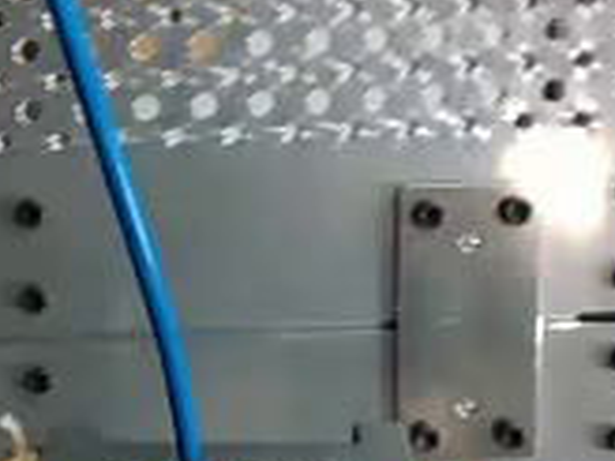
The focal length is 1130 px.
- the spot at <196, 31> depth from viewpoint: 391 mm
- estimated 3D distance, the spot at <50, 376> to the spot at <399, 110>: 155 mm
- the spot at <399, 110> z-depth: 400 mm
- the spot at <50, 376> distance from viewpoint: 397 mm
